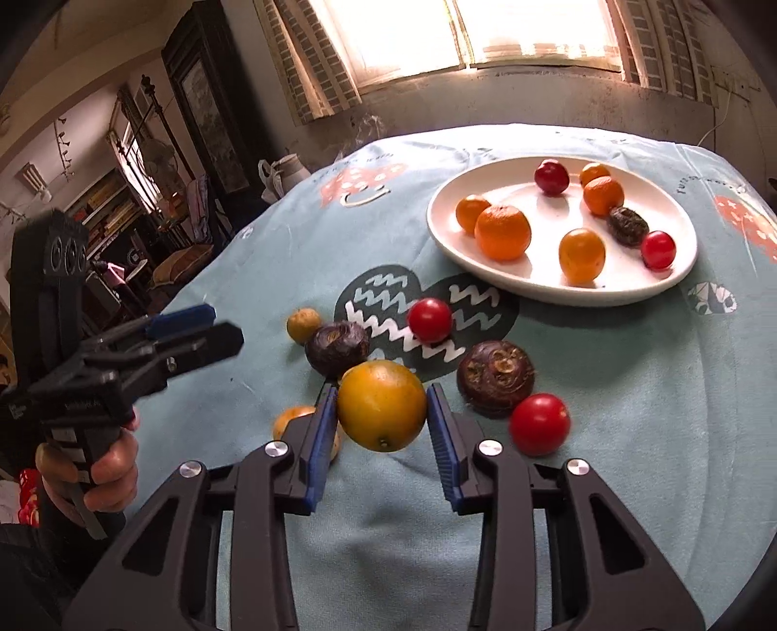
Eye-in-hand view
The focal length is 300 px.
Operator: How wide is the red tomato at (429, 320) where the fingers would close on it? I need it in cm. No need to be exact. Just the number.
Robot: 3
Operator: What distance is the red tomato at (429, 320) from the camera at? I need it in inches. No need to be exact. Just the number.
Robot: 7
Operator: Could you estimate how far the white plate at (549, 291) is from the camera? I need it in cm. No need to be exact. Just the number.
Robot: 15
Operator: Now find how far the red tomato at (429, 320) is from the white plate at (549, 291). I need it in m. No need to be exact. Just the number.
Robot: 0.08
